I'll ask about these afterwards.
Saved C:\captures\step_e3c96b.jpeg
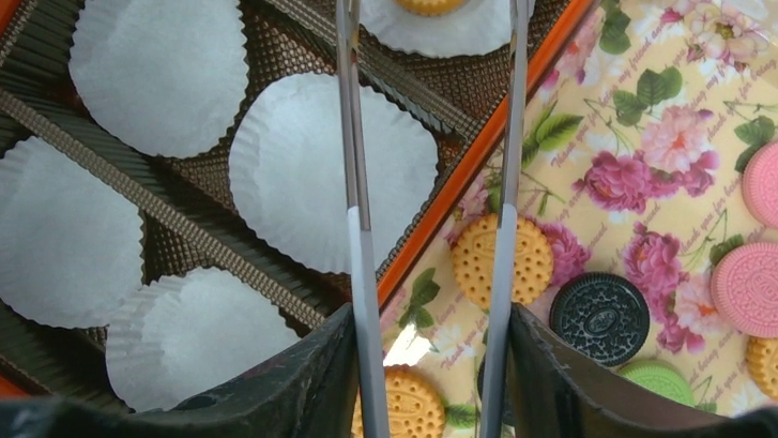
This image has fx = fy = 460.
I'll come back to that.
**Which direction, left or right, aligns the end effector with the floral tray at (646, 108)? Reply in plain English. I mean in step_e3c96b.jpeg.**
Relative to the end effector, the floral tray at (646, 108) falls on the right.

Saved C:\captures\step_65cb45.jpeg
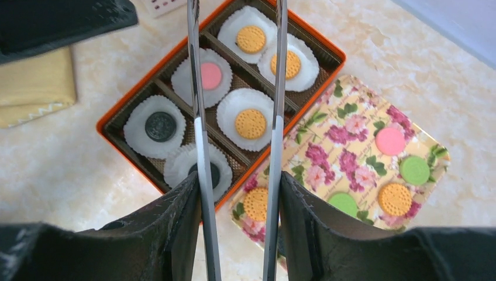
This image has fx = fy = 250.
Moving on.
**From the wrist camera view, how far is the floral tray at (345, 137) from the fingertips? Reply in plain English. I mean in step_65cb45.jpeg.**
Distance from the fingertips to the floral tray at (345, 137): 29.3 centimeters.

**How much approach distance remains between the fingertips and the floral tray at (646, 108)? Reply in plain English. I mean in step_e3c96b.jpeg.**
Looking down the gripper's axis, the fingertips are behind the floral tray at (646, 108) by 11.8 centimeters.

